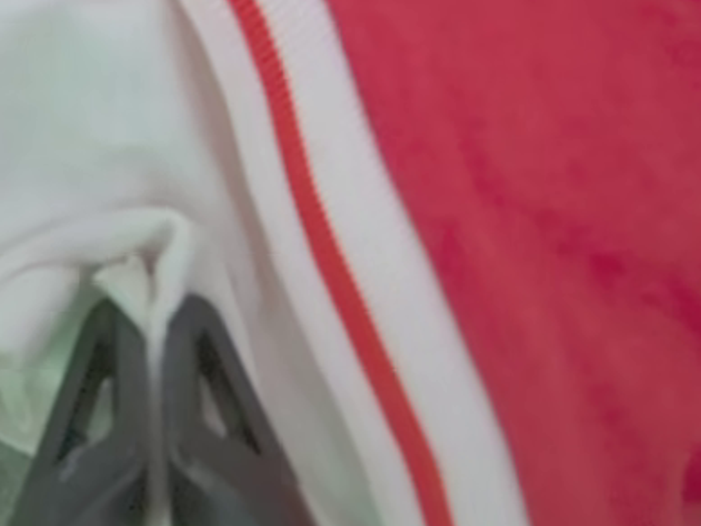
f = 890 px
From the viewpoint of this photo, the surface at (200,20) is 11.1 centimetres away.
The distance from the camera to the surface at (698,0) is 13.9 centimetres.
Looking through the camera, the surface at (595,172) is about 13.2 centimetres away.
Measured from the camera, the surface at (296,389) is 11.5 centimetres away.
